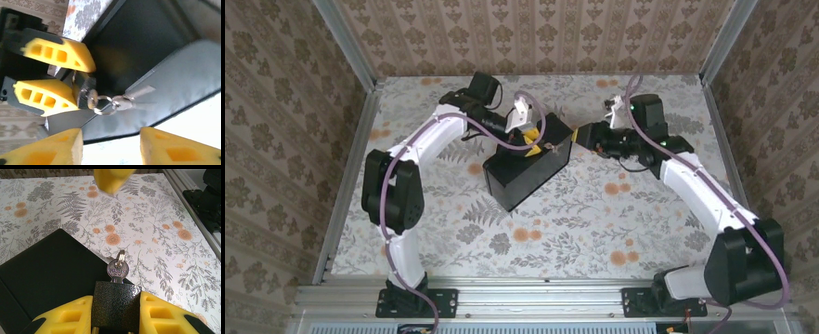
The forward offset of the padlock located at (x=81, y=92) from the gripper's fingertips along the gripper's pointing direction is 0.07 m.
Horizontally, the padlock located at (x=81, y=92) is offset from the gripper to the left.
